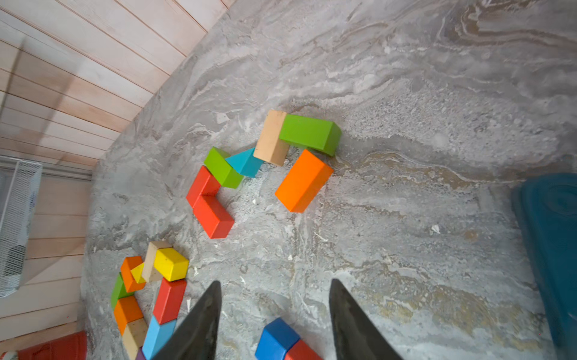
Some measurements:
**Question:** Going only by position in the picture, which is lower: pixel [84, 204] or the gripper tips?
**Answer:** the gripper tips

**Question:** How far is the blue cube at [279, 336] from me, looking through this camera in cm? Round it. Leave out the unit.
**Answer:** 20

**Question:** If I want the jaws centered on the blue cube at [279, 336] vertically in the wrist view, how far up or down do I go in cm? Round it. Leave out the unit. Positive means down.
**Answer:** +14

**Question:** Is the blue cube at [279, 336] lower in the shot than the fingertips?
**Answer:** yes

